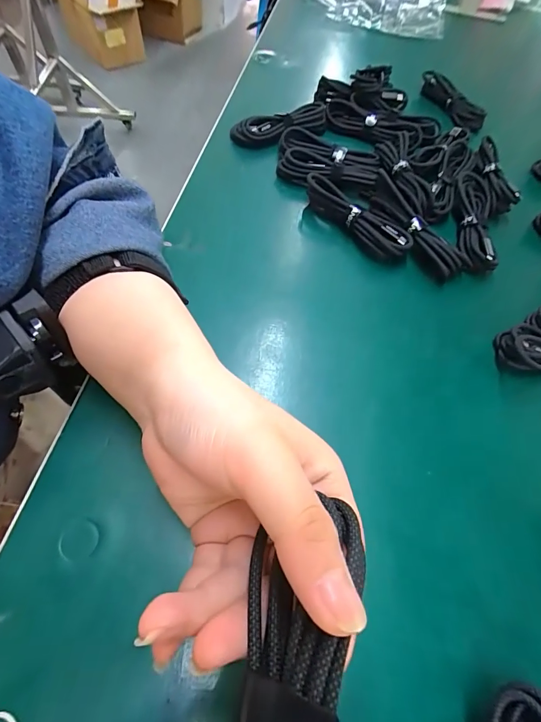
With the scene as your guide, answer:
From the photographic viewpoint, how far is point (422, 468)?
9.22 inches

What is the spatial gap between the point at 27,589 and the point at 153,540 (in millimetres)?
64

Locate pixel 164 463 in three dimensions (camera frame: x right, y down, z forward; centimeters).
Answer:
(-4.5, 4.4, 15.3)

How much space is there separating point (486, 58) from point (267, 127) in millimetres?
787

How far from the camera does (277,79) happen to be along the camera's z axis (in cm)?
51.4

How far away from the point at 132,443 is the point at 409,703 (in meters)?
0.198

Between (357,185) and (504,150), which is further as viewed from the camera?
(504,150)

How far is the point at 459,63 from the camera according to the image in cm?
82.3

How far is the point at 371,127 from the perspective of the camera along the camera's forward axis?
0.422 metres

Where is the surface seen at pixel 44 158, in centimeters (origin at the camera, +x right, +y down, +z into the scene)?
(-12.4, -11.1, 19.6)

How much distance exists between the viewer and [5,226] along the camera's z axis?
182 mm

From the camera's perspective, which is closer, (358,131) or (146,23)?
(358,131)

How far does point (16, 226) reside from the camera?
0.184 m

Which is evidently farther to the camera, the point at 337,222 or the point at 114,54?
the point at 114,54

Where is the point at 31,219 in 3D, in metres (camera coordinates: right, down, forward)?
(-0.127, -0.075, 0.189)

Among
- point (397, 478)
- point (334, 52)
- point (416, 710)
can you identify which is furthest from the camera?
point (334, 52)

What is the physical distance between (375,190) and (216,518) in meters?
0.332

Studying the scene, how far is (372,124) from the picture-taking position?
0.419m

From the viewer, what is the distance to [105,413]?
0.227m

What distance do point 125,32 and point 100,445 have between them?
8.332ft

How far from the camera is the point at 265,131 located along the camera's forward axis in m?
0.396

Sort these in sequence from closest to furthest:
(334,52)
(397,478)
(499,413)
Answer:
(397,478) < (499,413) < (334,52)

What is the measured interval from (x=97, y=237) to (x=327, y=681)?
8.82 inches
